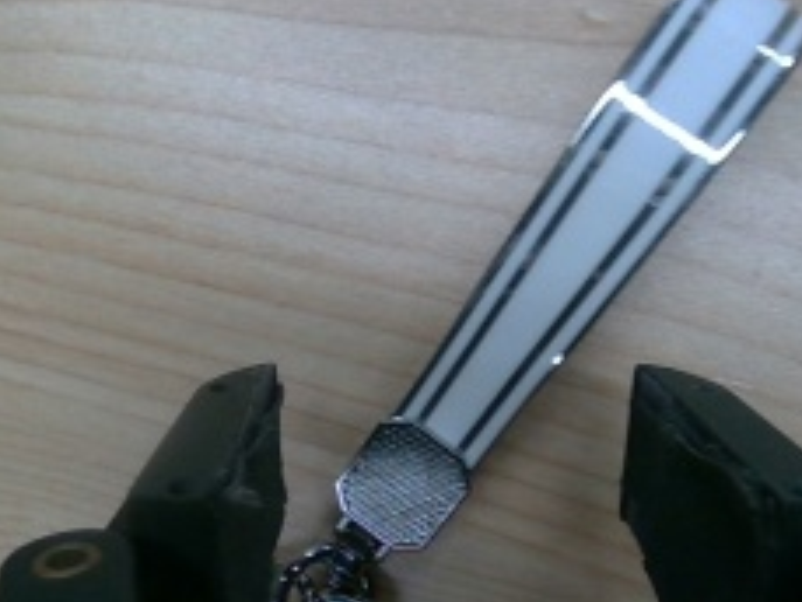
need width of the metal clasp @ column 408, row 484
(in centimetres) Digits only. 1.6
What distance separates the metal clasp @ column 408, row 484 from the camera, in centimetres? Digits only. 11.4
